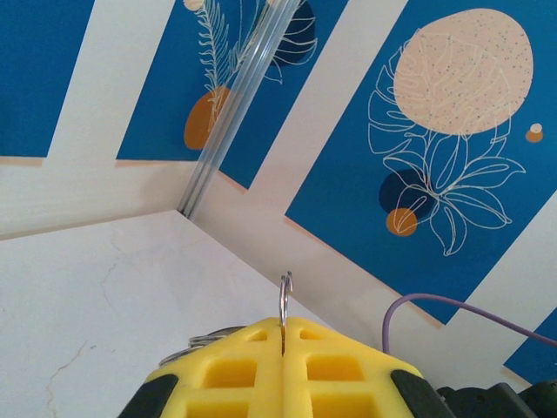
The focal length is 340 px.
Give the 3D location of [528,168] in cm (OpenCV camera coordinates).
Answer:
(46.3, -7.4, 62.7)

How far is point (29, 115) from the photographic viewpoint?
0.446m

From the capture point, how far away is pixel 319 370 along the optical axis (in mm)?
71

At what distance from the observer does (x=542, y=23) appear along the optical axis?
23.58 inches

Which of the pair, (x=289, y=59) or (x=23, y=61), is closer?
(x=23, y=61)

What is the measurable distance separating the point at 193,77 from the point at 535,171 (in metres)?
0.669

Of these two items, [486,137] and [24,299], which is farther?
[486,137]

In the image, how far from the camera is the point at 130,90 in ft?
1.836

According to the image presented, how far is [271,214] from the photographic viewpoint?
0.832 metres

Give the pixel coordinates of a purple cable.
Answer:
[454, 302]

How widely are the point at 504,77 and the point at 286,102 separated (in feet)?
1.415

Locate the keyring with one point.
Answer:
[285,297]

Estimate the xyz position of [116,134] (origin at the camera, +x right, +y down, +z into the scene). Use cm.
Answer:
(-28.1, -12.7, 58.8)

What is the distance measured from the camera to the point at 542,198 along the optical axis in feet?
2.047

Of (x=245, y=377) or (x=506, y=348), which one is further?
(x=506, y=348)

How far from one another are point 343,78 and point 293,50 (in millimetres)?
135

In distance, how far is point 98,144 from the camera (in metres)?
0.568

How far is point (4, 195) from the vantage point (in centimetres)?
47.9

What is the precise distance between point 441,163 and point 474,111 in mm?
113
